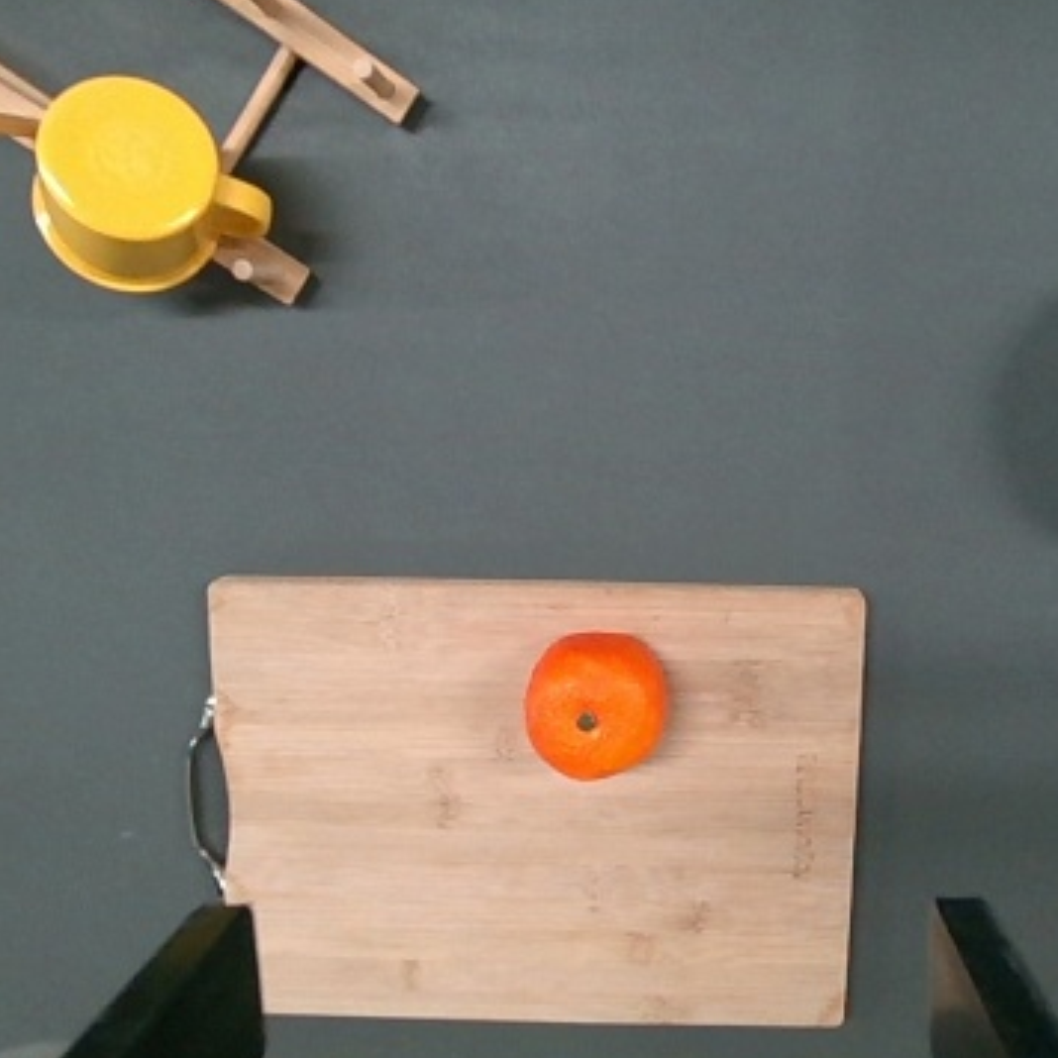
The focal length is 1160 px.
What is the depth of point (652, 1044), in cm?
63.3
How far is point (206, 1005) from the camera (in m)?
0.134
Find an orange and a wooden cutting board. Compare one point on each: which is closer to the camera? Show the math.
Orange: at (598, 690), depth ≈ 53.5 cm
Wooden cutting board: at (420, 872), depth ≈ 60.9 cm
Compare the depths: 53.5 < 60.9
Answer: orange
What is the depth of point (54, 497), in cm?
58.7
